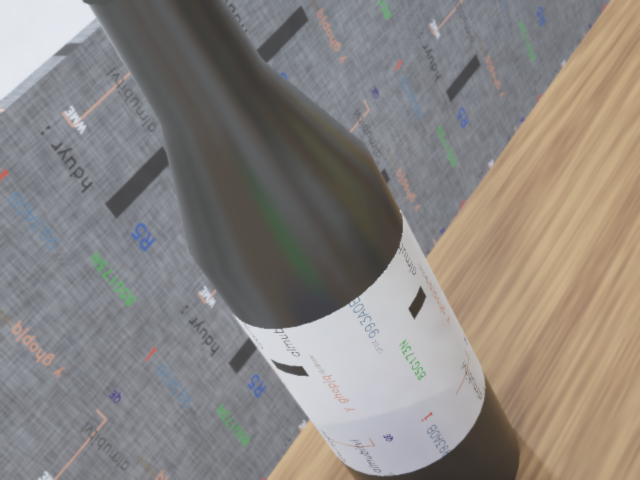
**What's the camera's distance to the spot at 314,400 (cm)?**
27.2

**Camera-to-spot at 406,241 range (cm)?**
25.7

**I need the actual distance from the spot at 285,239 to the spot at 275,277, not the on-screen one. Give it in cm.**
1.2

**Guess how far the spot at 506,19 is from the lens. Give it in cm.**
90.7

